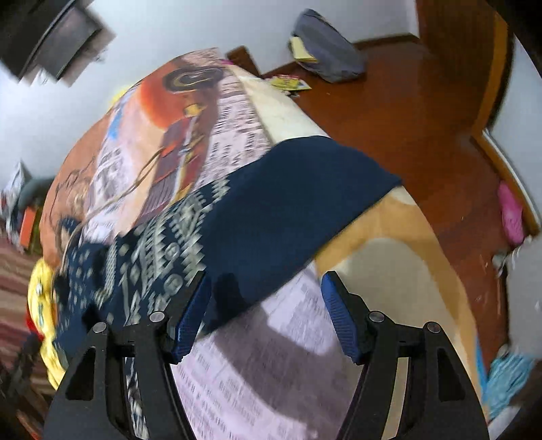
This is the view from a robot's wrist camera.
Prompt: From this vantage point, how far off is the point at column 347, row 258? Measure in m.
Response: 0.119 m

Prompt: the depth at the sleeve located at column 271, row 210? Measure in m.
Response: 0.140 m

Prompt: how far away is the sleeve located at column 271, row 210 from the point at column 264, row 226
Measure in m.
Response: 0.012 m

